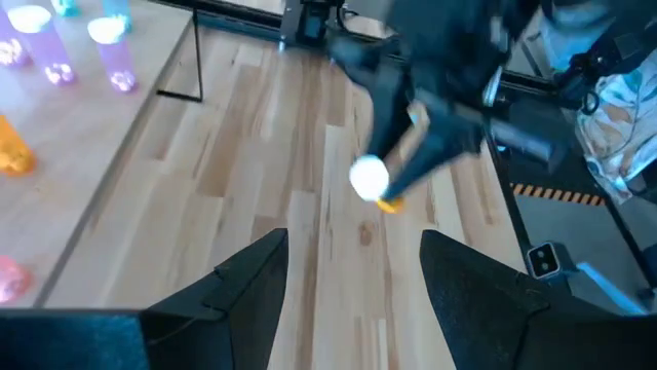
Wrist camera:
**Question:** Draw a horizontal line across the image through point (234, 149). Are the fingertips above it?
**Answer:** no

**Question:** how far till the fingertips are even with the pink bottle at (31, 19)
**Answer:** 19.8 cm

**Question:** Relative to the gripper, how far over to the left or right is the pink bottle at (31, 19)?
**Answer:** 25.1 cm to the left

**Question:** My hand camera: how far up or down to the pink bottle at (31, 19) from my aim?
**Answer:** 9.2 cm up

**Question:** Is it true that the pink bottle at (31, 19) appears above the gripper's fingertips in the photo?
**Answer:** yes

